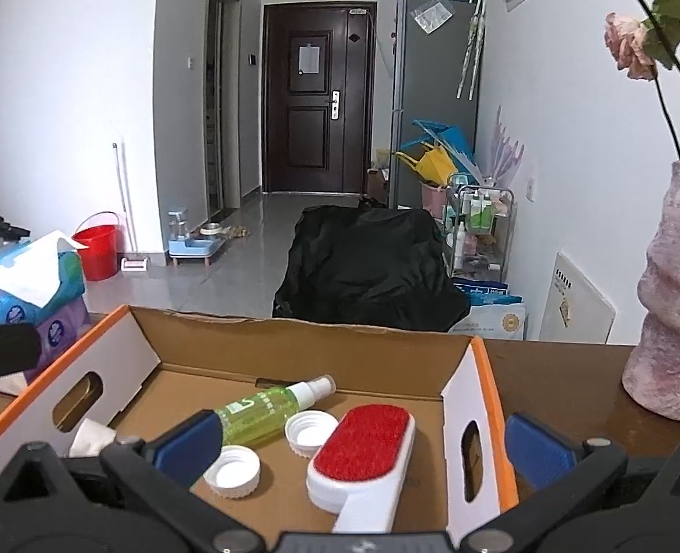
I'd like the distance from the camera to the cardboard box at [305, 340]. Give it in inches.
around 14.6 inches
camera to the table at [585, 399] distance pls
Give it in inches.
around 14.5 inches
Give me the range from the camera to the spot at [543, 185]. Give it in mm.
around 1465 millimetres
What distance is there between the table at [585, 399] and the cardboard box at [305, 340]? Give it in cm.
around 27.9 centimetres
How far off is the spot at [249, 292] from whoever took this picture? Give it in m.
around 2.391 metres
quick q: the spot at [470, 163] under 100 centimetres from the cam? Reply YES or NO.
NO
